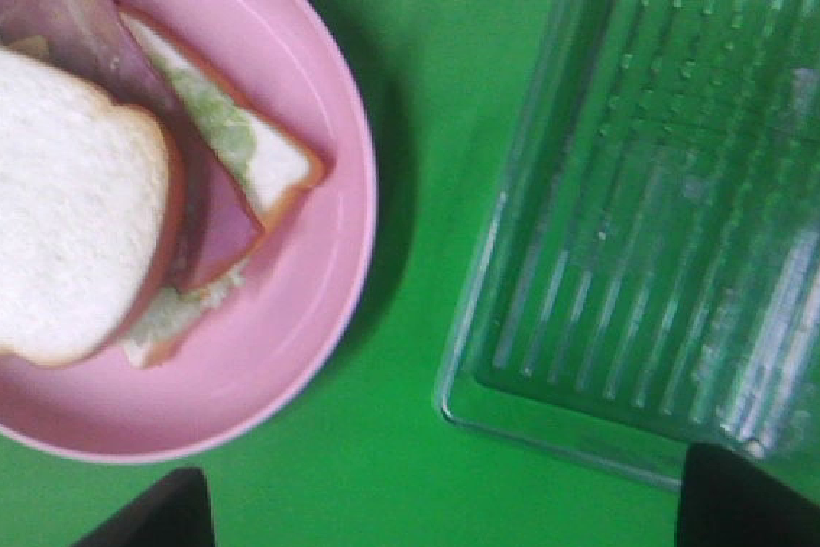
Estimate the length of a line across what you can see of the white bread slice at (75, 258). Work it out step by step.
True span: about 10.0 cm
Edge pixels: (75, 77), (75, 361)
Apparent span = 361 - 77 = 284 px
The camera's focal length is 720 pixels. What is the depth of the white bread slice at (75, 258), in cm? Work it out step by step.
Distance from the camera = focal length * true span / apparent span = 720 * 10.0 / 284 = 25.4 cm
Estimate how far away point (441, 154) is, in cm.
28.7
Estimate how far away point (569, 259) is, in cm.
28.4
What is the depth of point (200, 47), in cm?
28.9
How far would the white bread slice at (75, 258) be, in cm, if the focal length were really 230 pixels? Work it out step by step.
Distance from the camera = focal length * true span / apparent span = 230 * 10.0 / 284 = 8.1 cm
